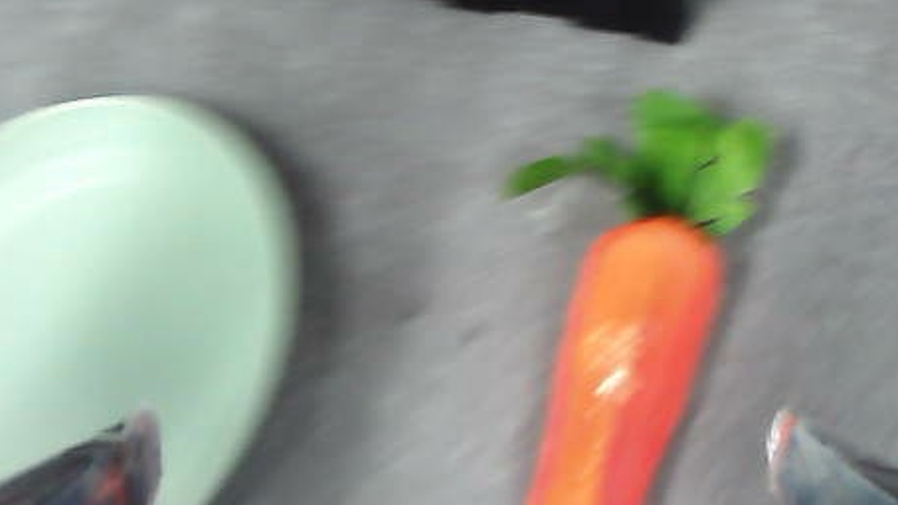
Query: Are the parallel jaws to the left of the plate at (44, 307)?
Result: no
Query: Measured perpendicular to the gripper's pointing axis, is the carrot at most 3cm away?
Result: no
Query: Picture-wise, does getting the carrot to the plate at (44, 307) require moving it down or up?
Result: up
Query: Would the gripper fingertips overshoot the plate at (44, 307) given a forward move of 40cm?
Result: yes
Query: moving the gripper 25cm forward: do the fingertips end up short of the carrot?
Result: no
